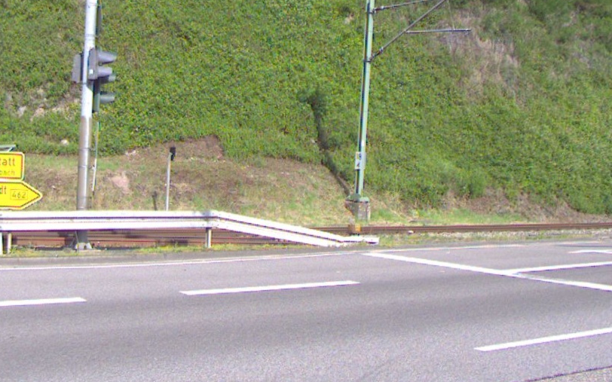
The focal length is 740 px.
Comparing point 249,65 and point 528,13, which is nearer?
point 249,65

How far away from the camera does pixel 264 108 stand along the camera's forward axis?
31.0 metres

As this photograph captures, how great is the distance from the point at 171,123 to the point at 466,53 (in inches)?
737

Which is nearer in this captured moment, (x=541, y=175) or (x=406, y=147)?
(x=406, y=147)

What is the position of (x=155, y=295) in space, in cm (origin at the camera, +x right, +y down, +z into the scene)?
(-179, 120, 872)

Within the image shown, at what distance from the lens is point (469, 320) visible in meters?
8.39

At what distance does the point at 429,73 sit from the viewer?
126 ft

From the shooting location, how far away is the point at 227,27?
111 feet

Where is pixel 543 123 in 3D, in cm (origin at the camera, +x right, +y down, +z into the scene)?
(1154, -330, 3994)

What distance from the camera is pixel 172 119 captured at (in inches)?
1134

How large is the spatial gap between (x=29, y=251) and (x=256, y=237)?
635 centimetres

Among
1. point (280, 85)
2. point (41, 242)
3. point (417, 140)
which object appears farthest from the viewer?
point (417, 140)

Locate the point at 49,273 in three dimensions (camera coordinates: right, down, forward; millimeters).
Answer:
(-3532, 1105, 9836)

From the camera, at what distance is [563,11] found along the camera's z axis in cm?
4643

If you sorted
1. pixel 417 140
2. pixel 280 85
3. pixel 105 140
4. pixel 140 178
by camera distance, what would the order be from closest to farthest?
pixel 140 178, pixel 105 140, pixel 280 85, pixel 417 140

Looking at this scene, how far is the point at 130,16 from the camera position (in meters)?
31.2

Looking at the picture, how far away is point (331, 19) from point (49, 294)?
30.8 meters

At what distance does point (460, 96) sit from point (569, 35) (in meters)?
13.5

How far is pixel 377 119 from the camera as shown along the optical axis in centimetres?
3410

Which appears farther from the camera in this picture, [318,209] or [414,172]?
[414,172]

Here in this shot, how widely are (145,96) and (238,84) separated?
14.4 feet

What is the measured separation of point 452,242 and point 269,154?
1269 centimetres

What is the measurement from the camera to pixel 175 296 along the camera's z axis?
8752 millimetres
